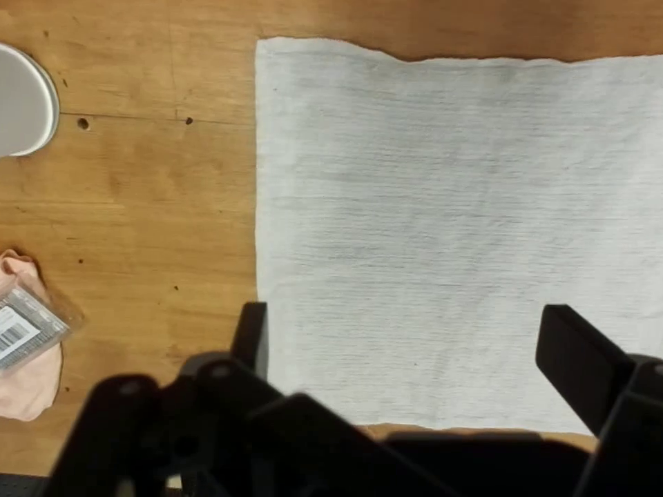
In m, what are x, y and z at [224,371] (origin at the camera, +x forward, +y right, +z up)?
(0.113, -0.024, -0.028)

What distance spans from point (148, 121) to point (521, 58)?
0.967ft

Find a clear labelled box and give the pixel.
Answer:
(7, 331)

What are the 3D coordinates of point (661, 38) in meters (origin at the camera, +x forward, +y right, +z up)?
(0.374, 0.235, 0.150)

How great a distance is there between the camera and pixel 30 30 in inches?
15.04

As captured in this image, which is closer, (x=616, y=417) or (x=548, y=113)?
(x=616, y=417)

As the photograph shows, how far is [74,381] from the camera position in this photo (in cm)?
54.0

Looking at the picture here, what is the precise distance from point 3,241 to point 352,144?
340 mm

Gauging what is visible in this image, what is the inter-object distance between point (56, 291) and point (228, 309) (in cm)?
17.1

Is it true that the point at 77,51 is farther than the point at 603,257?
No

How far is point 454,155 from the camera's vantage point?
0.417 metres

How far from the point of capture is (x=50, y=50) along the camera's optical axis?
38.9 cm

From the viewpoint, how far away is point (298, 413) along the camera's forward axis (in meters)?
0.092

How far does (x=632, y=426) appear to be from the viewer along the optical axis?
0.300 ft

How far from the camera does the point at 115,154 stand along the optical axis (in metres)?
0.425

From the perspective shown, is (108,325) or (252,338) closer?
(252,338)

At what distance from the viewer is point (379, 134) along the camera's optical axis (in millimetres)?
410

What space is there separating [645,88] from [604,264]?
15.0cm
